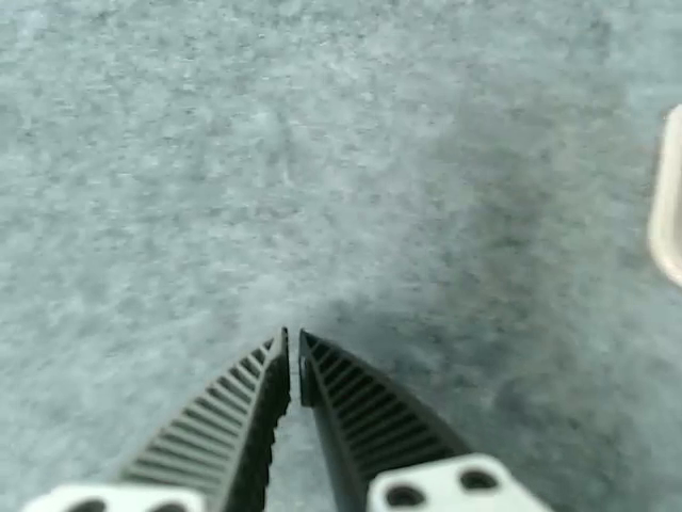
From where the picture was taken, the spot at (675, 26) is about 162 millimeters away.
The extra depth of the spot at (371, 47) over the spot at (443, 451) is 79 millimeters.
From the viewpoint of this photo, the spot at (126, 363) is 141 millimeters away.
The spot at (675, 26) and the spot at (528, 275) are 103 millimeters apart.
